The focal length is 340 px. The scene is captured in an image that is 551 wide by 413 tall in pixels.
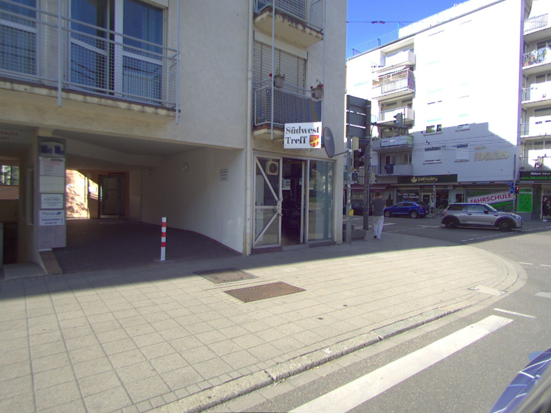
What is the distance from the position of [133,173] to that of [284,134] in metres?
9.12

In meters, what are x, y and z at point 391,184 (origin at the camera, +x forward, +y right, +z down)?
(38.44, 12.70, -2.35)

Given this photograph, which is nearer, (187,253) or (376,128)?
(187,253)

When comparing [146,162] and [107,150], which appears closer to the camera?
[107,150]

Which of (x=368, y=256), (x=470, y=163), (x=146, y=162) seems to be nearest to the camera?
(x=368, y=256)

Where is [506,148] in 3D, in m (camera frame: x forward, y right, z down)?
(29.88, 19.33, -4.68)

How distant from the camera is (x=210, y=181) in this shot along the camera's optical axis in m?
9.85

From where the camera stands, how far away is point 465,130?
3233 centimetres

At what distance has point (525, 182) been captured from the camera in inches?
1202

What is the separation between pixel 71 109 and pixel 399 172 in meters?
33.8

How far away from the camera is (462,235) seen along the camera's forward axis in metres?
15.7

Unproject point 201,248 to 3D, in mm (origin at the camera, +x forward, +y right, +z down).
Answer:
(8705, -1903, 1039)

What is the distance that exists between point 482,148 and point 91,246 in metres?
33.1

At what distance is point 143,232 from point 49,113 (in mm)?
5318

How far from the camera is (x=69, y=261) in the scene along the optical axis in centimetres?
665

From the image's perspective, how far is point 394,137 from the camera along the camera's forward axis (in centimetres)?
3599

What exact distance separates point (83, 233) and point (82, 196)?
8309 millimetres

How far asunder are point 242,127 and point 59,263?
196 inches

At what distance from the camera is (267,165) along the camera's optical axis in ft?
30.2

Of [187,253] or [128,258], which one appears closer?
[128,258]

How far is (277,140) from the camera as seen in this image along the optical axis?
9.25 metres

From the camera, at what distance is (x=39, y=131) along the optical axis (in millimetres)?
6922

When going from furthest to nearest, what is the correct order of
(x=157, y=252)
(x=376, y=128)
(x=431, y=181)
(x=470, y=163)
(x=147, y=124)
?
(x=376, y=128) → (x=431, y=181) → (x=470, y=163) → (x=157, y=252) → (x=147, y=124)
